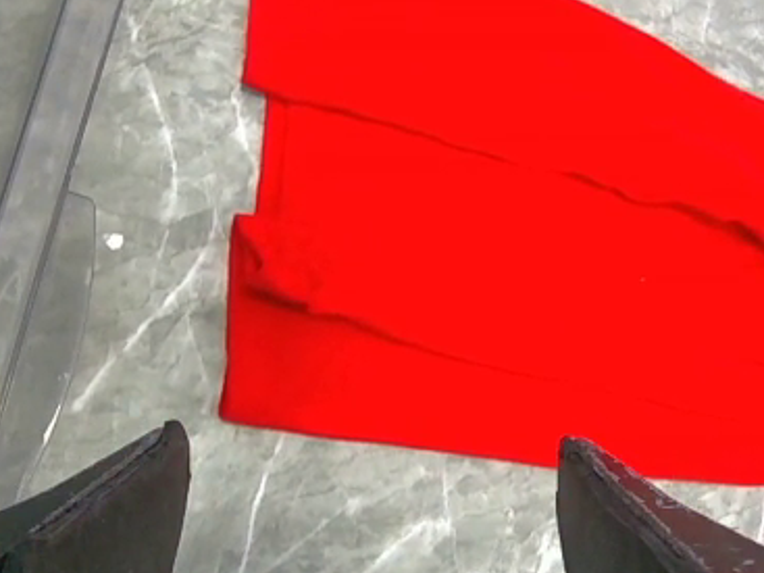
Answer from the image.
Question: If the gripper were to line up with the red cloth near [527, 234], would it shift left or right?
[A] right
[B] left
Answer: [A]

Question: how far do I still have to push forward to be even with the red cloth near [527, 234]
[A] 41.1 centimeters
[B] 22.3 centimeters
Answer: [B]

